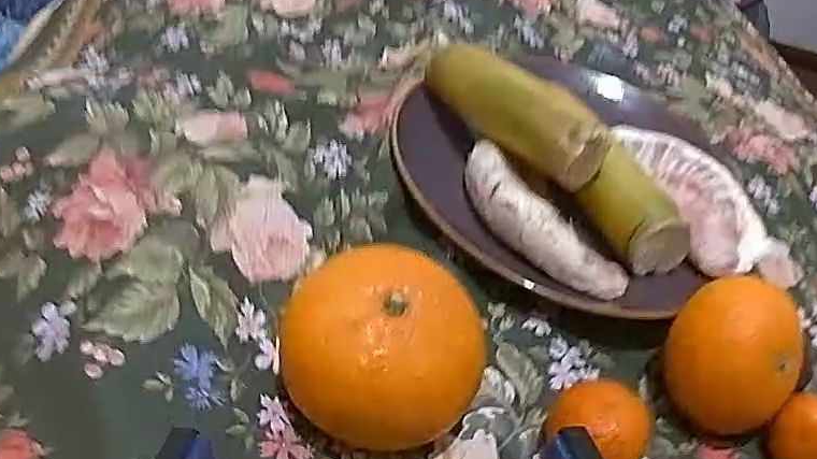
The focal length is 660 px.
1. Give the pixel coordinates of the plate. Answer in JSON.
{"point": [435, 149]}
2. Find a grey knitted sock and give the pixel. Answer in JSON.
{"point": null}
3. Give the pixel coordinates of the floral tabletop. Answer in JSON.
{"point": [38, 247]}
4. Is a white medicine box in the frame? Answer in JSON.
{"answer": false}
